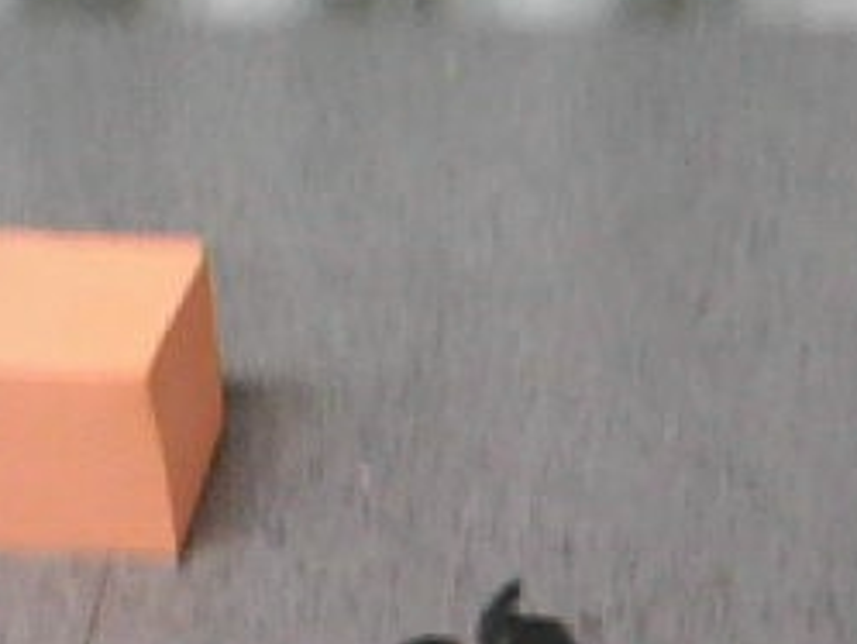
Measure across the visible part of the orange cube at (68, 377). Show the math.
Physical size: about 8.5 cm
Edges: (61, 551), (75, 232)
Size in the image = sqrt((75 - 61)^2 + (551 - 232)^2) = 319 px
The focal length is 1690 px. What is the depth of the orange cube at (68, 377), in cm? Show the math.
Depth = focal length * physical size / size in the image = 1690 * 8.5 / 319 = 45.0 cm
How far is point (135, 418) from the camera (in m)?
0.414
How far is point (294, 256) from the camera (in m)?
0.560
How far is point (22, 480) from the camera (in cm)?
42.9
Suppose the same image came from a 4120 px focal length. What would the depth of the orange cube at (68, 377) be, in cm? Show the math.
Depth = focal length * physical size / size in the image = 4120 * 8.5 / 319 = 109.8 cm
